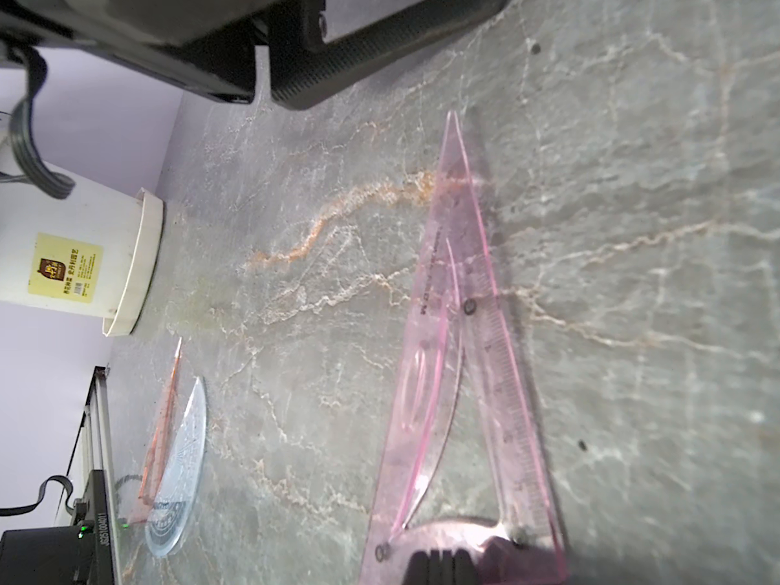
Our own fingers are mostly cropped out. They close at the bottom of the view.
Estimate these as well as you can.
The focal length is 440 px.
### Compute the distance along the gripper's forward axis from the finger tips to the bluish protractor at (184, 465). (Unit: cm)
13.8 centimeters.

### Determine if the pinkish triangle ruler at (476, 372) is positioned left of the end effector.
No.

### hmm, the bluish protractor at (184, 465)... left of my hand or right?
Left.

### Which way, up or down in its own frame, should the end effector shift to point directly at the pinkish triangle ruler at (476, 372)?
Up.

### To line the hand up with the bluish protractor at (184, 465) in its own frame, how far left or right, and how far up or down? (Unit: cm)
Left 15.3 centimeters, then down 9.7 centimeters.

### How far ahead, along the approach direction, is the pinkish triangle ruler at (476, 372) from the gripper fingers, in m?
0.034 meters.

